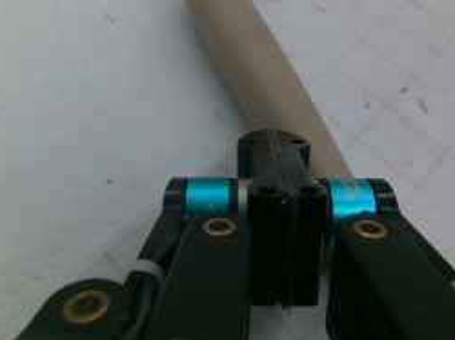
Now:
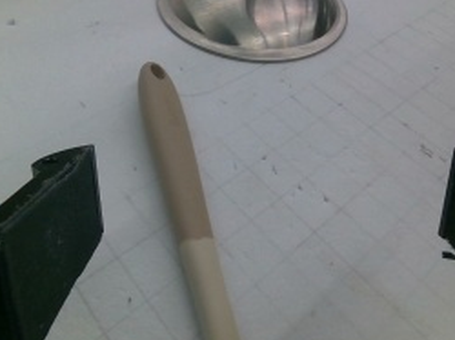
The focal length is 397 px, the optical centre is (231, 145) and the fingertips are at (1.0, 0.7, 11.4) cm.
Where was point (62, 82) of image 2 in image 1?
out of view
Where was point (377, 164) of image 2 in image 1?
out of view
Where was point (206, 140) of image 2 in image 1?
[314, 67]
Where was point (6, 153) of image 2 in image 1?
out of view
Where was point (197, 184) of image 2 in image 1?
[323, 130]
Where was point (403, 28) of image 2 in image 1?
out of view
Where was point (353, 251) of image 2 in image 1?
out of view
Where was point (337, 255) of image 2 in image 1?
out of view
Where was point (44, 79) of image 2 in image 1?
out of view
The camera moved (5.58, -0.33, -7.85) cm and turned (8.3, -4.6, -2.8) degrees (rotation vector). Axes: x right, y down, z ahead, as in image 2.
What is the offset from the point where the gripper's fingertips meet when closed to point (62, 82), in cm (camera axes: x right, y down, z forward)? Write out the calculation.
Same point in image 1: out of view, so can't triangulate
Estimated depth ≈ 24.1 cm
Right of the camera = (x − centre x) × depth / focal length = (62 − 231) × 24.1 / 397 = -10.3 cm
Down from the camera = (y − centre y) × depth / focal length = (82 − 145) × 24.1 / 397 = -3.8 cm
From the fingertips = (right, down, depth) − fingertips = (-10.3, -3.8, 24.1) − (1.0, 0.7, 11.4) = (-11.3, -4.5, 12.7) cm
Between the fingers? no
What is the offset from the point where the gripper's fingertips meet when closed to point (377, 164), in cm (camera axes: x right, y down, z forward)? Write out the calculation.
Same point in image 1: out of view, so can't triangulate
Estimated depth ≈ 21.9 cm
Right of the camera = (x − centre x) × depth / focal length = (377 − 231) × 21.9 / 397 = 8.1 cm
Down from the camera = (y − centre y) × depth / focal length = (164 − 145) × 21.9 / 397 = 1.0 cm
From the fingertips = (right, down, depth) − fingertips = (8.1, 1.0, 21.9) − (1.0, 0.7, 11.4) = (7.1, 0.3, 10.5) cm
Between the fingers? no
